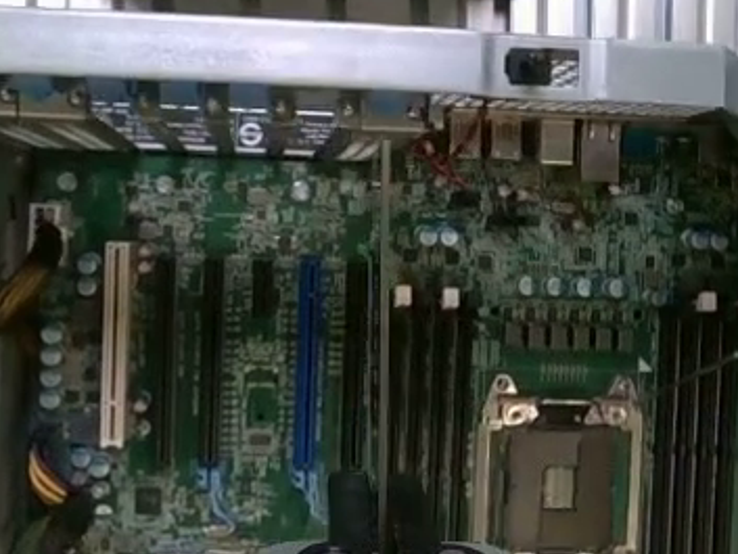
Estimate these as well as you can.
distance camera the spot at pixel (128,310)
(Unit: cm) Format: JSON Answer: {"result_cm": 34.1}
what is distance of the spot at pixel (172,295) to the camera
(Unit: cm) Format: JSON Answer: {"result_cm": 34.4}
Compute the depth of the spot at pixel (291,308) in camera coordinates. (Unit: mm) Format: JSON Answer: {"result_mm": 360}
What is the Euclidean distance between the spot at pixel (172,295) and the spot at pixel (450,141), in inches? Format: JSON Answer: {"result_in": 5.3}
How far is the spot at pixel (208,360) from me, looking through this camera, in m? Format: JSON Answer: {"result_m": 0.352}
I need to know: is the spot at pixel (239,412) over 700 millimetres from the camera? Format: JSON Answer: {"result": false}
